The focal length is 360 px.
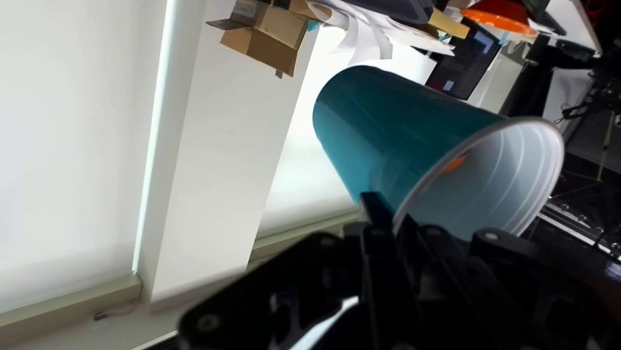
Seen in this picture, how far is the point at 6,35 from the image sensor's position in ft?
3.435

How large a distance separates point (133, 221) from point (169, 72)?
730 mm

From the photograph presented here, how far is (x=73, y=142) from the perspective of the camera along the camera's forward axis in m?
1.317

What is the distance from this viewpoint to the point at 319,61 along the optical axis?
1.871m

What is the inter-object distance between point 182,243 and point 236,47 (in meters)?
1.019

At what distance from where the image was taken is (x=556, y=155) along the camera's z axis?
0.547 ft

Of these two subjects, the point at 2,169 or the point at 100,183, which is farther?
the point at 100,183

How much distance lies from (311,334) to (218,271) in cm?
192.9

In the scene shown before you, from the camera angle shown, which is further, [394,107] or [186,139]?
[186,139]

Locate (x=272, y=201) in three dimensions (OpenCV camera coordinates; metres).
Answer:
(-0.254, 0.160, 2.218)

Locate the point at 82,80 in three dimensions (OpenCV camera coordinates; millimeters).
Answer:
(-803, -329, 1238)

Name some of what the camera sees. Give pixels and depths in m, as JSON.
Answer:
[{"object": "blue cup", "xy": [383, 131], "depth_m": 0.167}]

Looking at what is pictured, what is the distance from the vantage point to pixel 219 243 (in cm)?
181.3

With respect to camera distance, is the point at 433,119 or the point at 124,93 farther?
the point at 124,93

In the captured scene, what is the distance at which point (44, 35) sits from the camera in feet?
3.629

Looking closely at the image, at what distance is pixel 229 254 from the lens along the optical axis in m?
1.904

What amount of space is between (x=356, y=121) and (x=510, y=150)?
0.082m

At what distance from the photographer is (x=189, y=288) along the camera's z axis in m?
1.837
